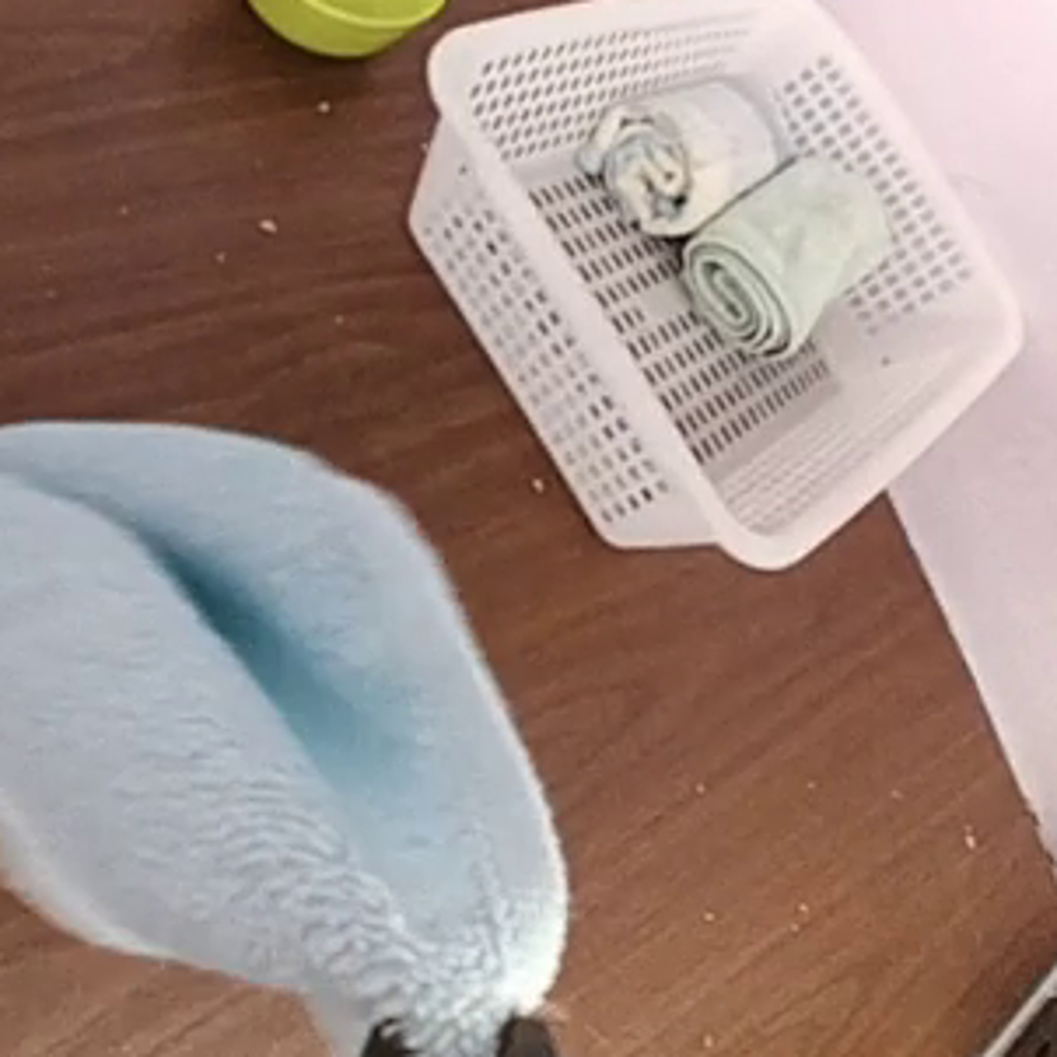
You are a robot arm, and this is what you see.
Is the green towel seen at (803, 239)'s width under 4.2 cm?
Nope
